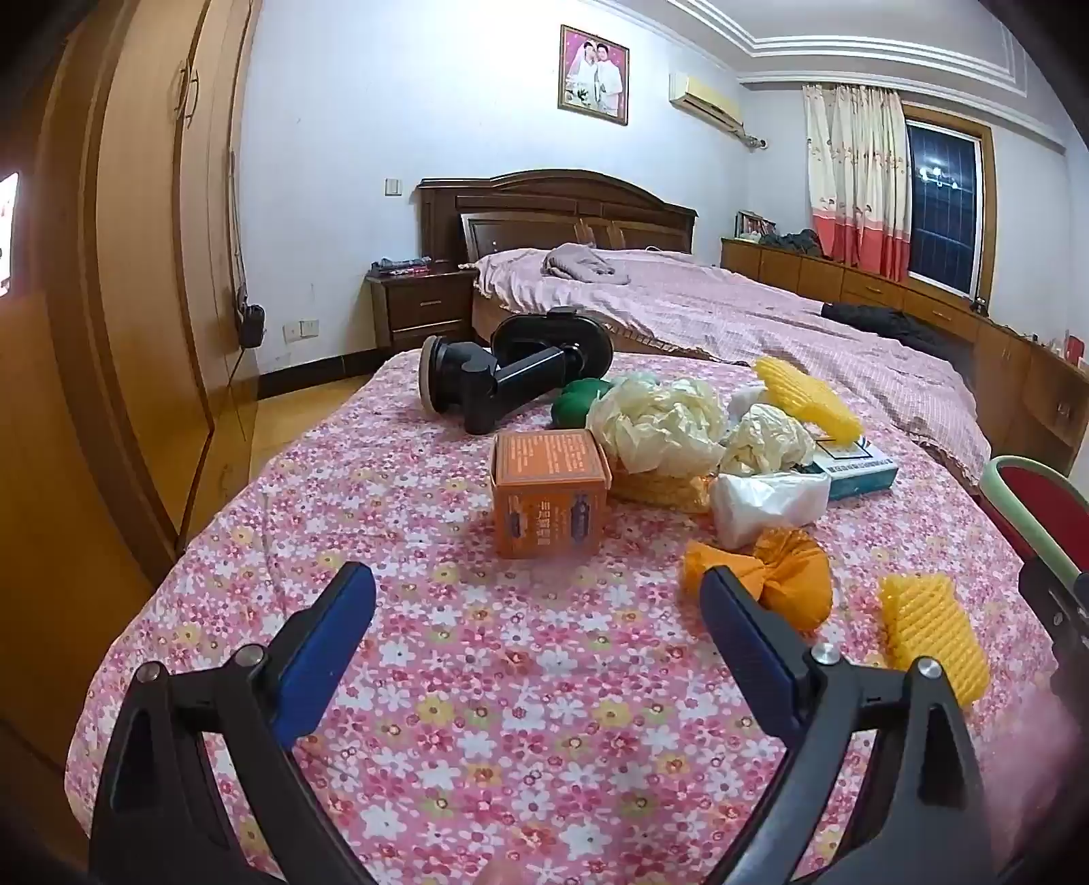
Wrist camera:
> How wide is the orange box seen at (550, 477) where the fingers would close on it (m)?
0.048m
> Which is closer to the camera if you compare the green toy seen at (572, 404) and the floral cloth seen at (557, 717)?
the floral cloth
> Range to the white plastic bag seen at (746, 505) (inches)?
7.3in
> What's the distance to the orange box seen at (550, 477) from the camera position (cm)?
17.4cm
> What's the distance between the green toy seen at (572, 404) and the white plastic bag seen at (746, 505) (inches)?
5.7in
